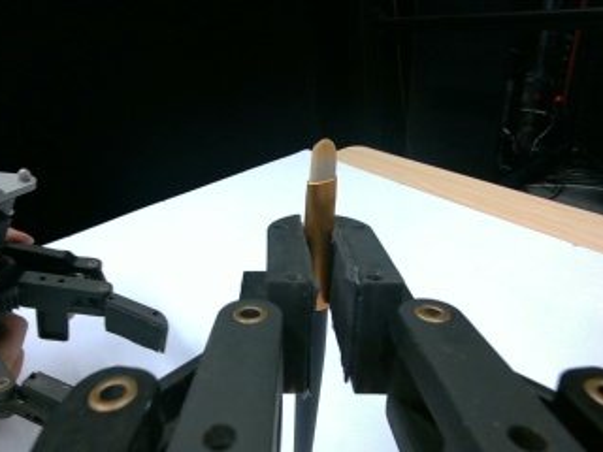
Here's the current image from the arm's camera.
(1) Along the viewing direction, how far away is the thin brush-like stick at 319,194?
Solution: 9.8 centimeters
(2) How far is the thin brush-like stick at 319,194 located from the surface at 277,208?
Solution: 40.2 centimeters
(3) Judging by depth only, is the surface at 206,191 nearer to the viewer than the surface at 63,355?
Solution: No
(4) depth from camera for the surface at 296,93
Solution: 157.9 centimeters
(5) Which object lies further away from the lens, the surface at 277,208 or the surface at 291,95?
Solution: The surface at 291,95
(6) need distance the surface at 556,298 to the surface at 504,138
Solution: 151.1 centimeters
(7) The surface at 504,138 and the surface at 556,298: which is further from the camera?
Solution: The surface at 504,138
